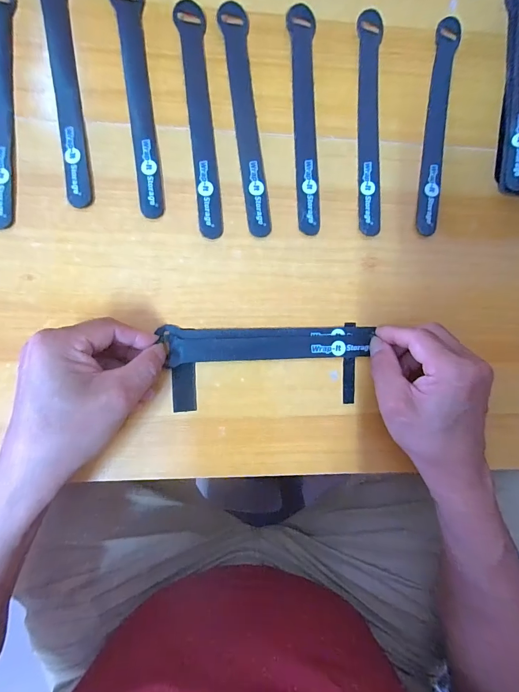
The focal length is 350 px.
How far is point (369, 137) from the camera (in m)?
0.315
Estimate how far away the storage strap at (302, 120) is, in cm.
31.2
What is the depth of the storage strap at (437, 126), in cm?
32.3
